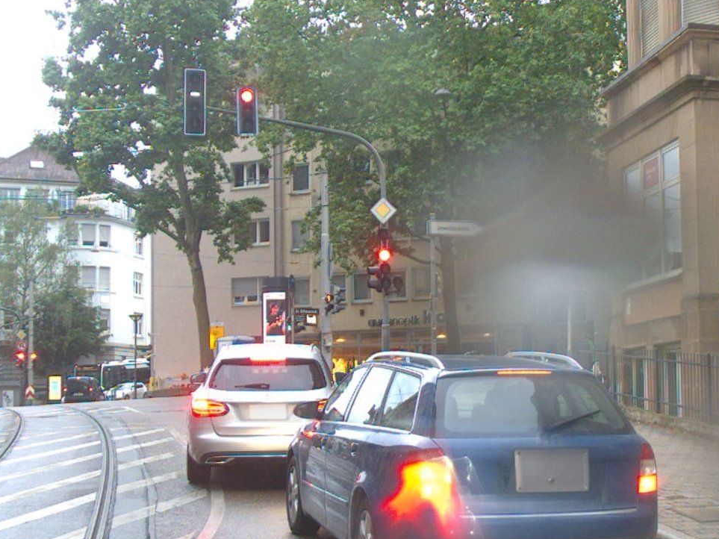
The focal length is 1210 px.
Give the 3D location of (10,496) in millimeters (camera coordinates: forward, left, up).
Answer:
(12330, 3501, -2184)

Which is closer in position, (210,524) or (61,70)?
(210,524)

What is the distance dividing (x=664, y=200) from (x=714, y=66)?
2.40 meters

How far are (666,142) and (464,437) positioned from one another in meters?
14.8

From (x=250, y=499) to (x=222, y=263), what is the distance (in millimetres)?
54594

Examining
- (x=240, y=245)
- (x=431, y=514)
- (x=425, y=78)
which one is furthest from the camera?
(x=240, y=245)

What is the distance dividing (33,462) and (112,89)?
40039mm

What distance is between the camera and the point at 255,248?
215 ft

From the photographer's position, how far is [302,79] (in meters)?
45.9

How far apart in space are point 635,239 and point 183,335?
47.2 metres

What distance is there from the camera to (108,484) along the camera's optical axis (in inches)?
514

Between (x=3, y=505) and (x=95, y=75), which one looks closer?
(x=3, y=505)

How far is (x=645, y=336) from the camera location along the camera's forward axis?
69.1 ft

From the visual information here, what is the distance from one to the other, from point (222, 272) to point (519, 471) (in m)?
60.3

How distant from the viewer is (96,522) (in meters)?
10.4

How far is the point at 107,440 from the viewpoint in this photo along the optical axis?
18.9 meters

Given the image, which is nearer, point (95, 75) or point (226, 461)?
point (226, 461)

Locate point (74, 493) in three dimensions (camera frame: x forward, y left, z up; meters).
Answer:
(12.29, 2.87, -2.16)

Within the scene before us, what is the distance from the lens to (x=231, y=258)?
180 feet

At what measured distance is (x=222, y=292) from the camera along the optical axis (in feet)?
217

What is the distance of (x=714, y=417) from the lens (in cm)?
1688

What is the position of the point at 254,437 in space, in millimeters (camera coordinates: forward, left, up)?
(12494, 1082, -1654)

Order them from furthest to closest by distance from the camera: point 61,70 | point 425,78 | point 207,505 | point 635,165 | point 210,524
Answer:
point 61,70 > point 425,78 > point 635,165 > point 207,505 > point 210,524
